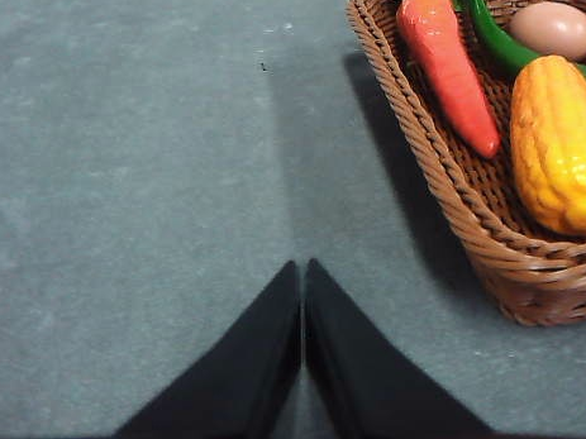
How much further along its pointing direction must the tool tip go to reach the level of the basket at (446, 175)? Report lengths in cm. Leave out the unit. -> 11
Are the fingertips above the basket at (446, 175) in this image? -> No
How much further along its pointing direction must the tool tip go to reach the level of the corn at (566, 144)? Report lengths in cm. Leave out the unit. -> 14
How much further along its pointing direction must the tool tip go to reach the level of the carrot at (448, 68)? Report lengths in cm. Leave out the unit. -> 25
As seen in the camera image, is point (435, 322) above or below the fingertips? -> Below
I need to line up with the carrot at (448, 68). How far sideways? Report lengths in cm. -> right by 9
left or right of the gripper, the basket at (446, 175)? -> right
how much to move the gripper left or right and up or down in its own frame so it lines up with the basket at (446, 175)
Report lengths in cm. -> right by 6 / down by 3
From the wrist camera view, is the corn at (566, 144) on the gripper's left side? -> No
